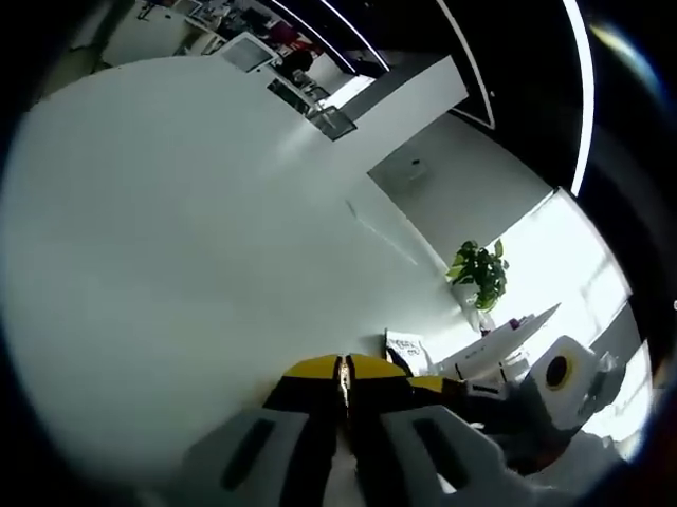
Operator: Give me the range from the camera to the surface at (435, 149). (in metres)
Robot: 3.1
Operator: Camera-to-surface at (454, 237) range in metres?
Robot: 2.6
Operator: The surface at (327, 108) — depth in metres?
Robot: 1.9
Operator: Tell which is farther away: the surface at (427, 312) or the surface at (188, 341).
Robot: surface at (427, 312)
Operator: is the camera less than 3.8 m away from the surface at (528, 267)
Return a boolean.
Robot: true
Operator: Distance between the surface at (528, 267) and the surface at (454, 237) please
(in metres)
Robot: 1.1
